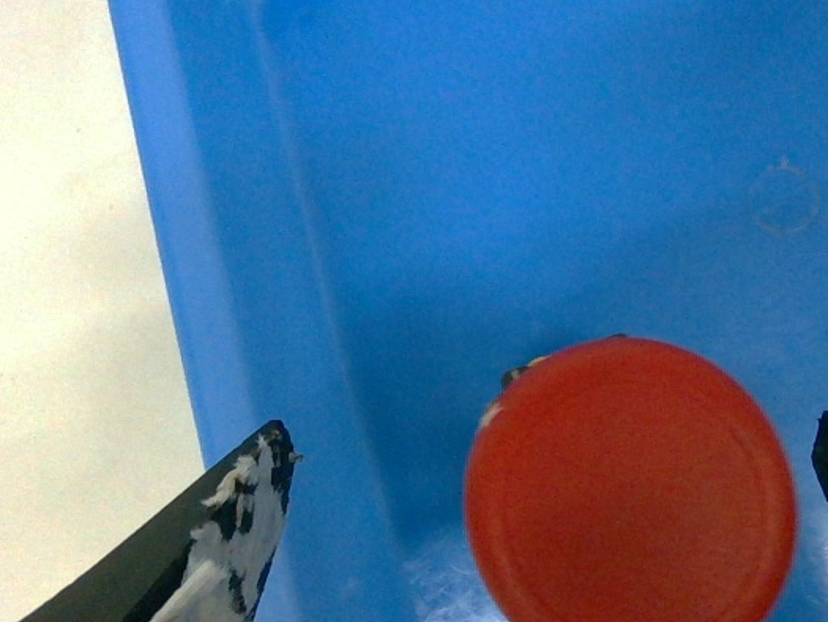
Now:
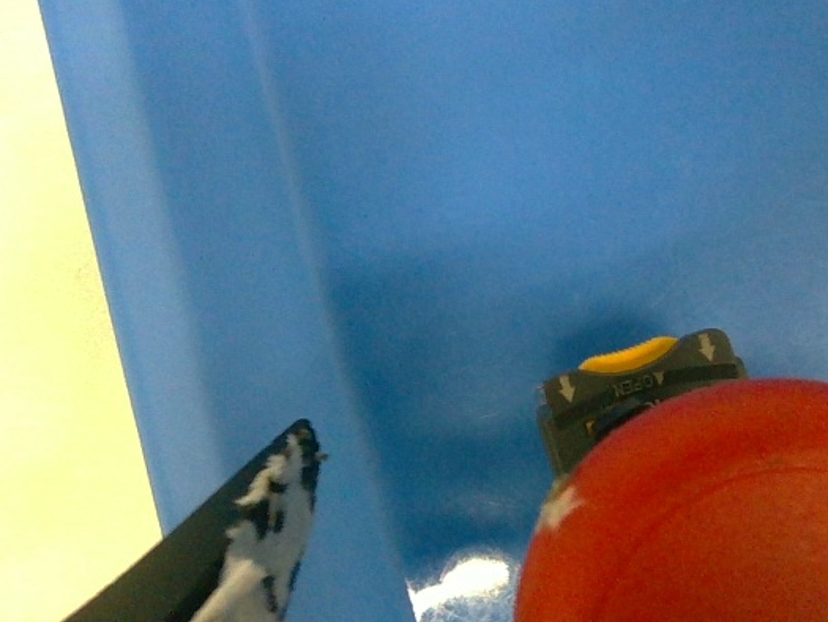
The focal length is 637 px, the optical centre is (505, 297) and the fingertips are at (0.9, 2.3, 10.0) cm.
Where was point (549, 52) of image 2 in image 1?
[514, 141]
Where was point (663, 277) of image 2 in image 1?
[604, 307]
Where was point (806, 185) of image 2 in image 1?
[712, 235]
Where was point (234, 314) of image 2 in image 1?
[269, 345]
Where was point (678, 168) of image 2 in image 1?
[614, 223]
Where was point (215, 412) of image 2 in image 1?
[258, 418]
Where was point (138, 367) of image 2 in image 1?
[201, 380]
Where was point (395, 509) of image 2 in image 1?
[394, 503]
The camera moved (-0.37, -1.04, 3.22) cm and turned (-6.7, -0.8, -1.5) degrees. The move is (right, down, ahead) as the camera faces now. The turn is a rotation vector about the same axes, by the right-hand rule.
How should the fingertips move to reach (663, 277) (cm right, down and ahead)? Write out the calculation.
In image 1: (604, 307)
Lens distortion: small
Corrected for the turn = (604, 307) rotated by (6.7, 0.8, 1.5) degrees = (614, 235)
Parallax in x = 614 - 663 = -49 px
Pixels from centre = 614 - 505 = 109 px
Depth = (focal length × move right - pixels from centre × move ahead) / parallax = (637 × (-0.37) - 109 × 3.22) / (-49) = (-235.69 - 350.98) / (-49) = -586.67 / (-49) = 12.0 cm
Right of the camera = (x - centre x) × depth / focal length = (663 - 505) × 12.0 / 637 = 3.0 cm
Down from the camera = (y - centre y) × depth / focal length = (277 - 297) × 12.0 / 637 = -0.4 cm
Offset = (right, down, depth) - fingertips = (3.0, -0.4, 12.0) - (0.9, 2.3, 10.0) = (2.1, -2.7, 2.0) cm
Between the fingers? no
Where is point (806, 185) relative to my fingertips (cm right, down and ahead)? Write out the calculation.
In image 1: (712, 235)
Lens distortion: small
Corrected for the turn = (712, 235) rotated by (6.7, 0.8, 1.5) degrees = (728, 164)
Parallax in x = 728 - 806 = -78 px
Pixels from centre = 728 - 505 = 223 px
Depth = (focal length × move right - pixels from centre × move ahead) / parallax = (637 × (-0.37) - 223 × 3.22) / (-78) = (-235.69 - 718.06) / (-78) = -953.75 / (-78) = 12.2 cm
Right of the camera = (x - centre x) × depth / focal length = (806 - 505) × 12.2 / 637 = 5.8 cm
Down from the camera = (y - centre y) × depth / focal length = (185 - 297) × 12.2 / 637 = -2.1 cm
Offset = (right, down, depth) - fingertips = (5.8, -2.1, 12.2) - (0.9, 2.3, 10.0) = (4.9, -4.4, 2.2) cm
Between the fingers? no
